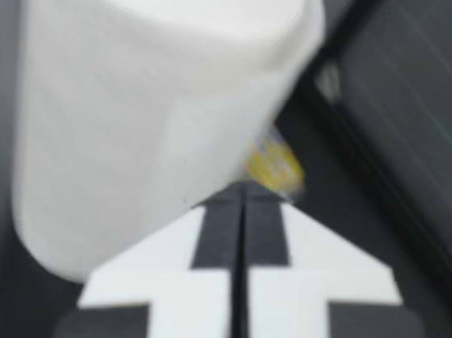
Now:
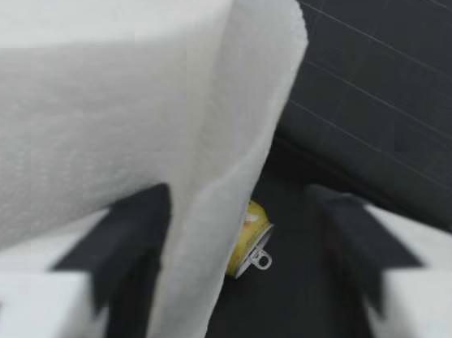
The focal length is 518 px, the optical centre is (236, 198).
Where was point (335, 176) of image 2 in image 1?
[379, 159]
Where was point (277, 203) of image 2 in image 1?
[318, 161]
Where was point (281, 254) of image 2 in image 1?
[301, 201]
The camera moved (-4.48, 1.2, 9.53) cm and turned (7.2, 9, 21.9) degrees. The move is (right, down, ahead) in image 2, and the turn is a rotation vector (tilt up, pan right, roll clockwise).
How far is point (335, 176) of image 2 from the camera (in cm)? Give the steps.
Same point in image 1: (379, 159)
Lens distortion: small
Corrected for the turn = (379, 159) rotated by (-7.2, -9, -21.9) degrees = (284, 189)
Disparity in x = 284 - 335 = -51 px
Pixels from centre = 284 - 236 = 48 px
Depth = (focal length · move right - pixels from centre · move ahead) / disparity = (518 · (-4.48) - 48 · 9.53) / (-51) = (-2320.64 - 457.44) / (-51) = -2778.08 / (-51) = 54.5 cm
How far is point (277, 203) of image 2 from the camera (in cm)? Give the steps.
Same point in image 1: (318, 161)
Lens distortion: small
Corrected for the turn = (318, 161) rotated by (-7.2, -9, -21.9) degrees = (231, 213)
Disparity in x = 231 - 277 = -46 px
Pixels from centre = 231 - 236 = -5 px
Depth = (focal length · move right - pixels from centre · move ahead) / disparity = (518 · (-4.48) - (-5) · 9.53) / (-46) = (-2320.64 - (-47.65)) / (-46) = -2272.99 / (-46) = 49.4 cm
